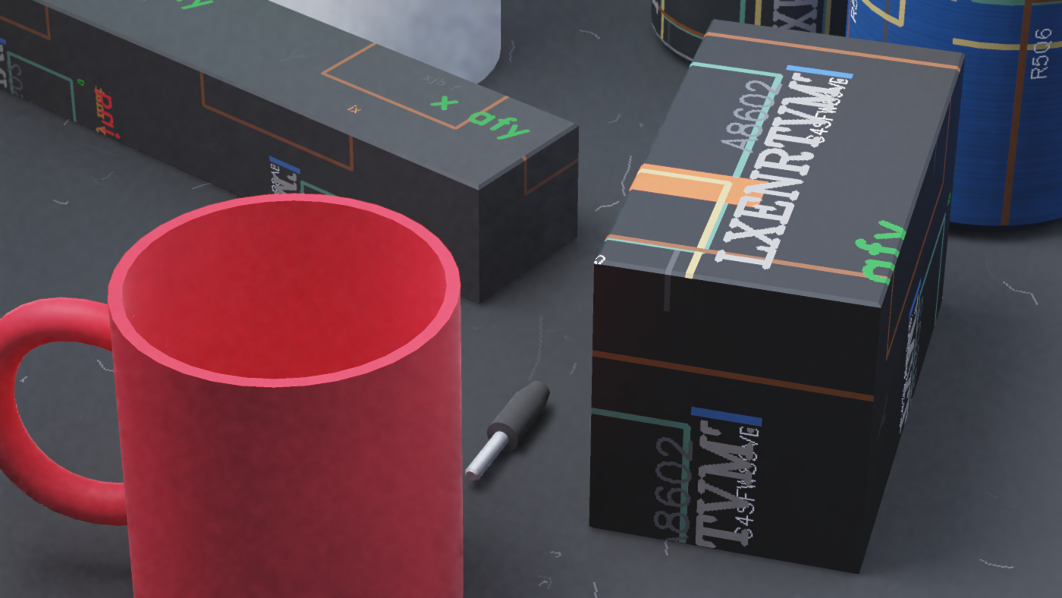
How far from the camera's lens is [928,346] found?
31.56 inches

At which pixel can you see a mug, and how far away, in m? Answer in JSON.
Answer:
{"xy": [270, 448], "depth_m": 0.644}

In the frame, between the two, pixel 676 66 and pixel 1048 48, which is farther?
pixel 676 66

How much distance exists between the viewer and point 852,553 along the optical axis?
71.8cm

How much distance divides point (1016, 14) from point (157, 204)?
0.807 feet

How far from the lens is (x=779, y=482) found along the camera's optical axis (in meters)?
0.713

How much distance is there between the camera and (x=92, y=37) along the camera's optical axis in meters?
0.873

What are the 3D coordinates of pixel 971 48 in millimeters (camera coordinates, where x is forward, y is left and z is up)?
(811, -118, 67)

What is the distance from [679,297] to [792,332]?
2.7cm

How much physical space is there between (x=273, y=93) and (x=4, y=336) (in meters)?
0.174

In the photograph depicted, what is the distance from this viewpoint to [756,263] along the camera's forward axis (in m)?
0.692

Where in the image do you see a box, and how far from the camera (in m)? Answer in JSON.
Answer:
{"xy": [773, 294], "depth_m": 0.685}

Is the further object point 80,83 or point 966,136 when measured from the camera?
point 80,83

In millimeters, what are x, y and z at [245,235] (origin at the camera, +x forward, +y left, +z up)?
(700, 66, 15)

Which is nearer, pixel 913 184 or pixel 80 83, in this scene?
pixel 913 184

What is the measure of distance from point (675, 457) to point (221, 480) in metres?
0.120

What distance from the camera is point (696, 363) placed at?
70.1cm

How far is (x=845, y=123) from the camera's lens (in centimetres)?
74.5

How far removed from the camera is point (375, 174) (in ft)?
2.691
